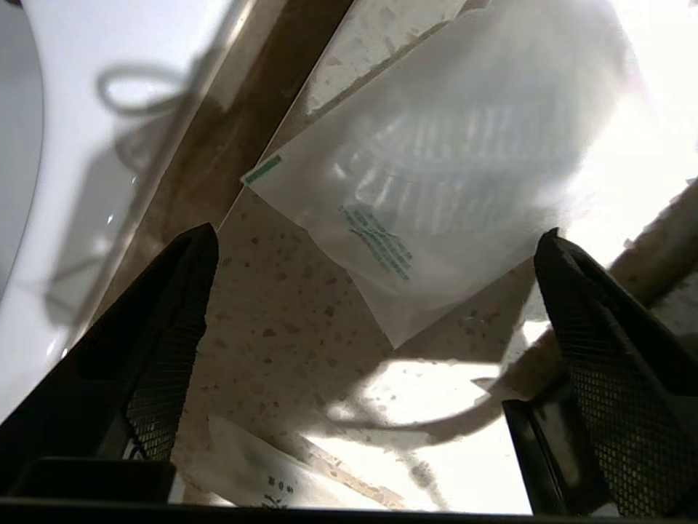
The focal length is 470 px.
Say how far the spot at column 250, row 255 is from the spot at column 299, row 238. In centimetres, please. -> About 1.7cm apart.
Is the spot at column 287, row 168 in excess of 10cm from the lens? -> Yep.
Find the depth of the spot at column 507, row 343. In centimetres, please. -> About 15.2cm.
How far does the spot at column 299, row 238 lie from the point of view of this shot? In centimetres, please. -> Its depth is about 14.3cm.
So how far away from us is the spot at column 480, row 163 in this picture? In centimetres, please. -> I'd say 12.8cm.
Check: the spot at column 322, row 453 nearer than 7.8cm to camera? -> Nope.
